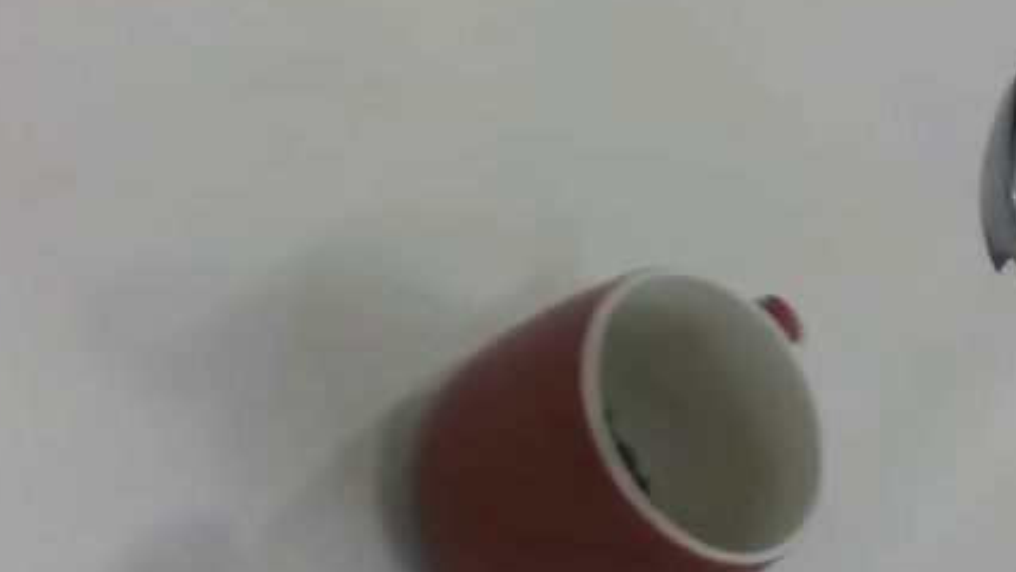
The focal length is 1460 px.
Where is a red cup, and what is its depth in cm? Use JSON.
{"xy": [632, 522], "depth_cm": 34.1}
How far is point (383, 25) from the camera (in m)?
0.46
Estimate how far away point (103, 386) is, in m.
0.37
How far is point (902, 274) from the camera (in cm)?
59.3
